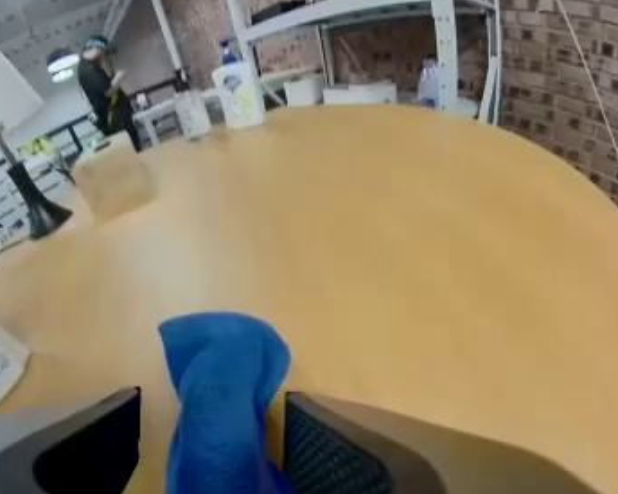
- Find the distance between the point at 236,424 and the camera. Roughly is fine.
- The point at 236,424 sits about 3 in away.
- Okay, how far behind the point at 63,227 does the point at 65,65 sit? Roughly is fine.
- It's 79 in farther away.
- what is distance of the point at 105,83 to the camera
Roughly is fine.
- The point at 105,83 sits about 61 in away.
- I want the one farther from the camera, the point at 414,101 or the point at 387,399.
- The more distant is the point at 414,101.
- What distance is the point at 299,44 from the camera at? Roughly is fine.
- The point at 299,44 sits about 62 in away.
